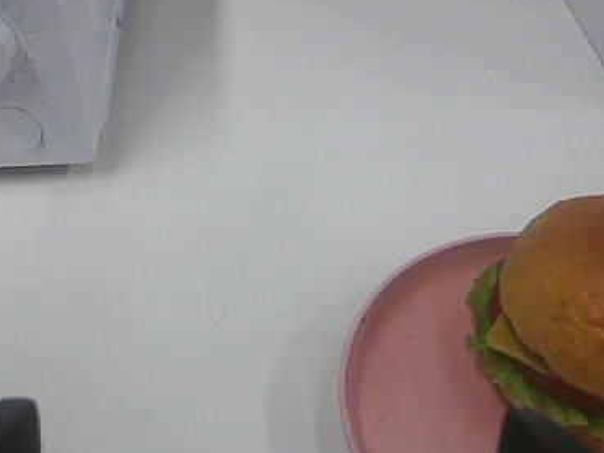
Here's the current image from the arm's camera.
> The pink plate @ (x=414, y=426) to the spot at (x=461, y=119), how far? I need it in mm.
247
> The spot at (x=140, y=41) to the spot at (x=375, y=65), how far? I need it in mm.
182
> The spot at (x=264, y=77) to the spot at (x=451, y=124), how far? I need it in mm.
141
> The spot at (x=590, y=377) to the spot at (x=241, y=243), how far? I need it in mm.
215
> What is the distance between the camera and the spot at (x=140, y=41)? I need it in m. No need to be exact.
0.63
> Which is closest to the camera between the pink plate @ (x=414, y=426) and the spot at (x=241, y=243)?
pink plate @ (x=414, y=426)
